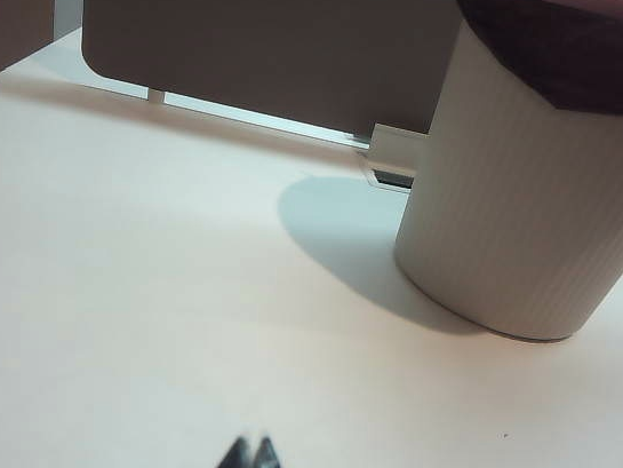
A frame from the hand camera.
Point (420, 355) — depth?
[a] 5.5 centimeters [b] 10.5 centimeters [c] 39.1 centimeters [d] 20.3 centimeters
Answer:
c
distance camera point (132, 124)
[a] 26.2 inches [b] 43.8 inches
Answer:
a
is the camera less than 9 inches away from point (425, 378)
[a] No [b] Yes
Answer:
a
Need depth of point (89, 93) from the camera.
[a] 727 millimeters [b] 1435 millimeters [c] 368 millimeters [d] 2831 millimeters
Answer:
a
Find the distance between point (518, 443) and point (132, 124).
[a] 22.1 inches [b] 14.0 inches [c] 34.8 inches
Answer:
a
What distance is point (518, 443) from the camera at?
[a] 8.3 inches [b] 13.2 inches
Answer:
b
